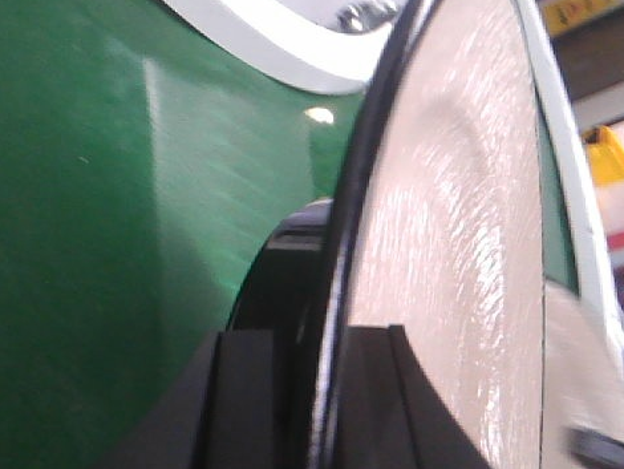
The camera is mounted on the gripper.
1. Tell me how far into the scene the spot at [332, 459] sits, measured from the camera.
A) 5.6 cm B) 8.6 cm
B
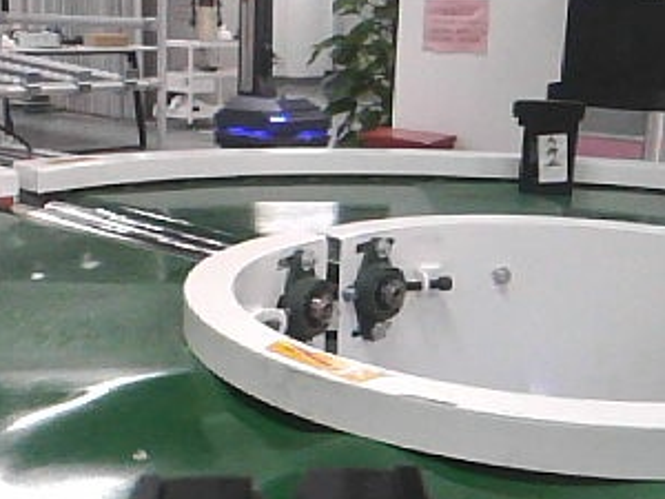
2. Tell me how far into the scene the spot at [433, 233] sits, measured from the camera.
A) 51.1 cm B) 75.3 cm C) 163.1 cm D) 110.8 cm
D
